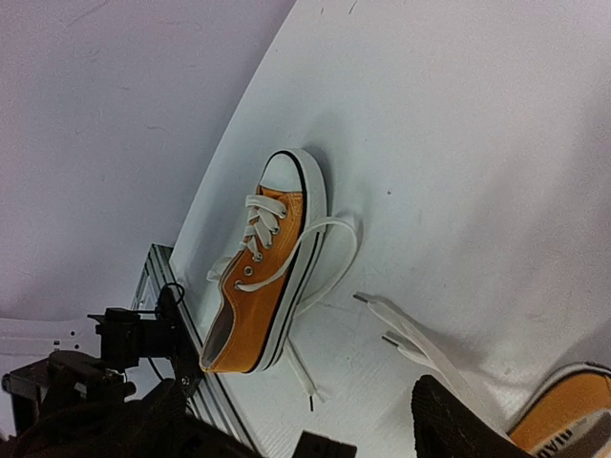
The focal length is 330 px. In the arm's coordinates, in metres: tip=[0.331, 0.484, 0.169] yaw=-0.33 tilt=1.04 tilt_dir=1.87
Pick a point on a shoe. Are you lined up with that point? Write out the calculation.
Shoe: at (262, 281)
Spot straight below the gripper: (465, 349)
Offset right in the image ≈ -0.176 m
Offset up in the image ≈ 0.069 m
Image right, in the arm's axes = (cos(yaw), sin(yaw)) = (cos(-0.33), sin(-0.33)) = (0.946, -0.324)
Image up, in the arm's axes = (-sin(yaw), cos(yaw)) = (0.324, 0.946)
Move = offset right * image right + offset up * image up = -0.176 * (0.946, -0.324) + 0.069 * (0.324, 0.946) = (-0.144, 0.122) m
Goal = tip + move = (0.331, 0.484) + (-0.144, 0.122) = (0.187, 0.606) m
Length of the move = sqrt((-0.144)^2 + 0.122^2) = 0.189 m
Lined up (within 0.02 m)? 0.189 >= 0.02, so no
